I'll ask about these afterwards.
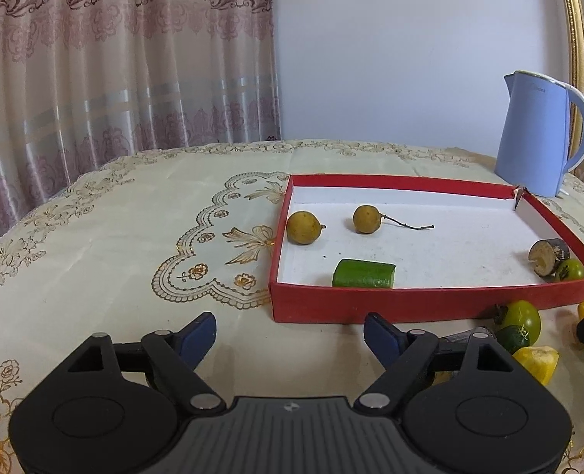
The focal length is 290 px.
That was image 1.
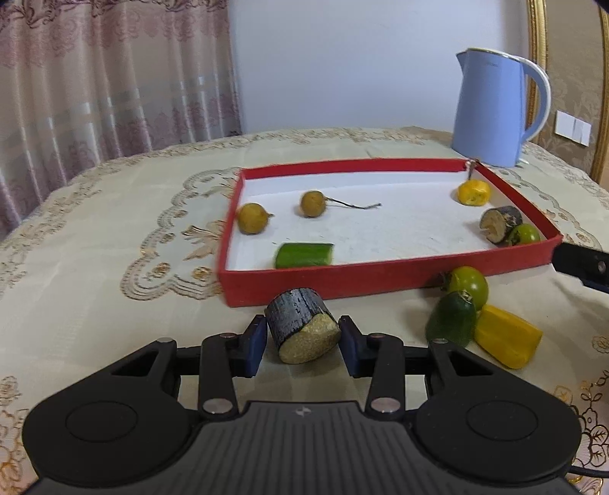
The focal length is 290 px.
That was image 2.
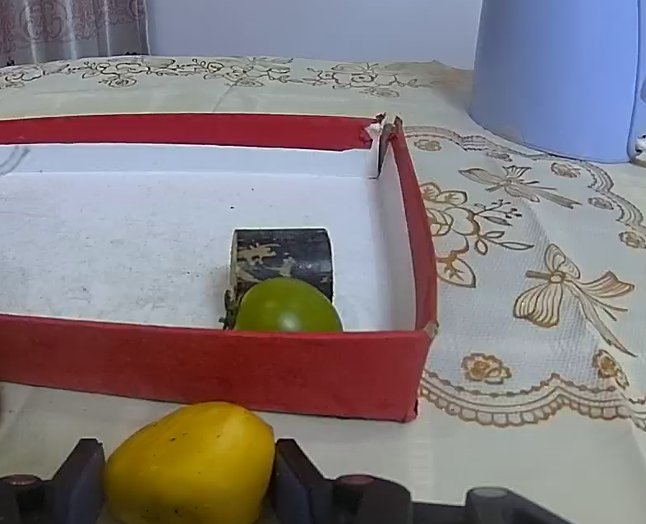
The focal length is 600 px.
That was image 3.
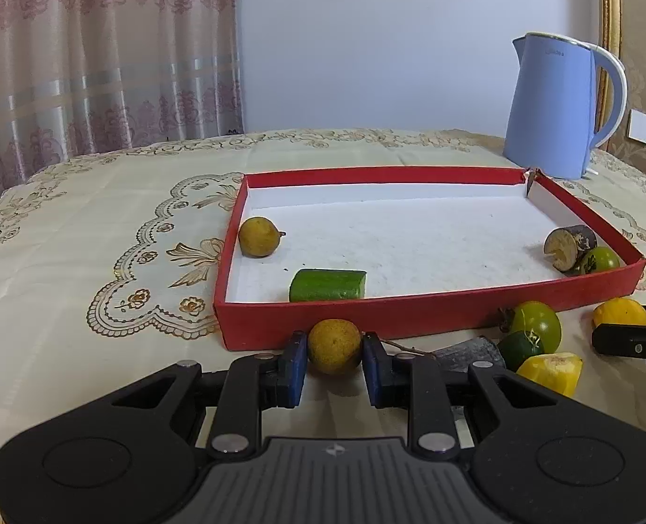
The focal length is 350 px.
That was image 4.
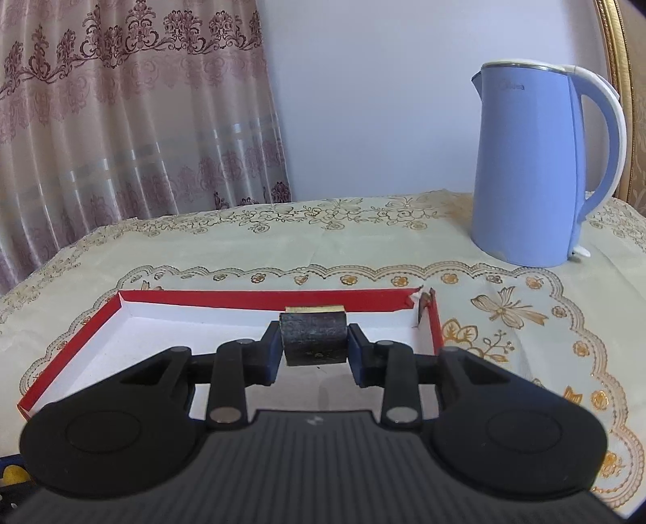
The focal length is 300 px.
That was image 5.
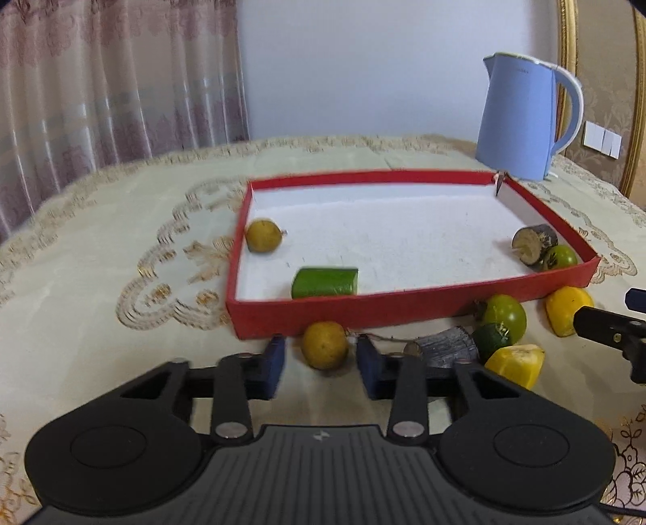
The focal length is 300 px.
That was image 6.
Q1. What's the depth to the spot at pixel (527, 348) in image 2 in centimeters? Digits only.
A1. 12.7

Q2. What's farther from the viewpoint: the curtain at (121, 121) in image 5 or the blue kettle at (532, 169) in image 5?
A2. curtain

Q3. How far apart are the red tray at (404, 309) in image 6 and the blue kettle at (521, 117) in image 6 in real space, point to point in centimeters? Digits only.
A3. 47.1

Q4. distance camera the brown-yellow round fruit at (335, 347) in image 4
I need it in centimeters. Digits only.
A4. 13.5

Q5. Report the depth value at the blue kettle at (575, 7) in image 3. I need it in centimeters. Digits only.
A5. 39.2

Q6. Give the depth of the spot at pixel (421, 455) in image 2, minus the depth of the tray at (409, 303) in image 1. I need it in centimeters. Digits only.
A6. -11.9

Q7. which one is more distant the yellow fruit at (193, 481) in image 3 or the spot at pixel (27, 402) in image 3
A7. spot at pixel (27, 402) in image 3

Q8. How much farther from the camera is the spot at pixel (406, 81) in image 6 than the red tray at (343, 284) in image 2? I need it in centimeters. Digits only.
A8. 79.0

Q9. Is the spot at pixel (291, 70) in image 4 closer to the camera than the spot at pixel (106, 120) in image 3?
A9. no

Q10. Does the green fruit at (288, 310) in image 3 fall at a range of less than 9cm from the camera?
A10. no

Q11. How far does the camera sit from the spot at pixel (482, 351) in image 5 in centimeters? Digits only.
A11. 19.8

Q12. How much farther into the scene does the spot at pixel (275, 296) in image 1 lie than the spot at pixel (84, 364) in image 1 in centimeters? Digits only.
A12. 10.0

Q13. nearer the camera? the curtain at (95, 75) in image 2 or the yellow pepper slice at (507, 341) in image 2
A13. yellow pepper slice

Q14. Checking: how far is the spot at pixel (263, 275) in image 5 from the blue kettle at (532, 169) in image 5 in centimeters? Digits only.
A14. 33.0

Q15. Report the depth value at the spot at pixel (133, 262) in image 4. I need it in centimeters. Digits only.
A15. 25.9

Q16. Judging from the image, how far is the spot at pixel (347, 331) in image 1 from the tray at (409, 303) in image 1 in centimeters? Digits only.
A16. 4.3

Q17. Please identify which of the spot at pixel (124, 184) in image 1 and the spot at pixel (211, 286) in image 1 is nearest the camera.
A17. spot at pixel (211, 286) in image 1

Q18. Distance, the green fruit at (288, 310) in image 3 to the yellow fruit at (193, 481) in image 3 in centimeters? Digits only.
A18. 7.0

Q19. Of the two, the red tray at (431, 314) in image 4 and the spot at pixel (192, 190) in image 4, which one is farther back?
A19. spot at pixel (192, 190) in image 4

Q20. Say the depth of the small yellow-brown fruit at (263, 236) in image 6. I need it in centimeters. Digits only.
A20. 24.0

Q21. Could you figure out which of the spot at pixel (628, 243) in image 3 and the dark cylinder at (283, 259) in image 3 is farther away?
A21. spot at pixel (628, 243) in image 3

